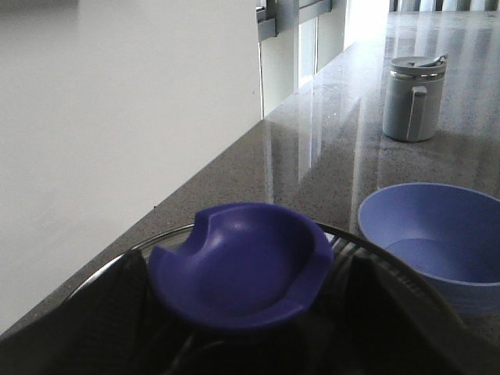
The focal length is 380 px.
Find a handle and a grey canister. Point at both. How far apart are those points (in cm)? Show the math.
Handle: pixel (419, 91), depth ≈ 58.9 cm
Grey canister: pixel (412, 105), depth ≈ 60.7 cm
Offset across the image ≈ 1.9 cm
Depth offset = 60.7 - 58.9 = 1.8 cm
Total distance = √(offset across the image² + depth offset²) = √(1.9² + 1.8²) = 2.6 cm
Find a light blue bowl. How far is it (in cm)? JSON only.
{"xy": [441, 228], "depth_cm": 40.5}
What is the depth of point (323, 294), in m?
0.160
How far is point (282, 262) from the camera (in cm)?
13.3
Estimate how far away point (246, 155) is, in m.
0.628
